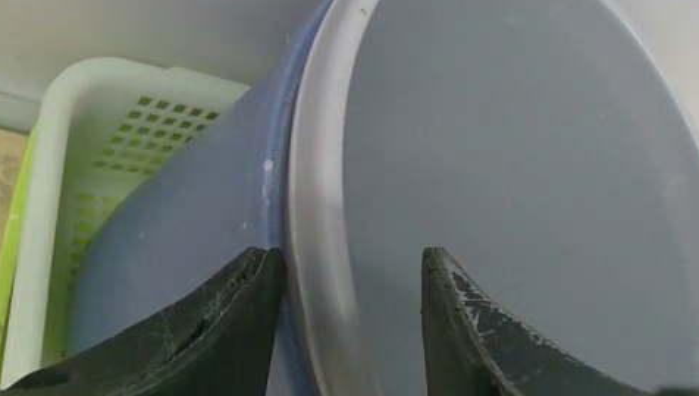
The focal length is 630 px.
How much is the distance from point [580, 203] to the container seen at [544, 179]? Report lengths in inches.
roughly 0.9 in
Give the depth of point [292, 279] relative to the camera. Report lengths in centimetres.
roughly 14.1 cm
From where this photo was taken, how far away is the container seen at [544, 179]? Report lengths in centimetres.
roughly 29.6 cm
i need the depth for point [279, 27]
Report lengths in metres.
roughly 0.332 m
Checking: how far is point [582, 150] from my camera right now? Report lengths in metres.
roughly 0.298 m
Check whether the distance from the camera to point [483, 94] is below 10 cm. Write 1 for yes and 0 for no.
0
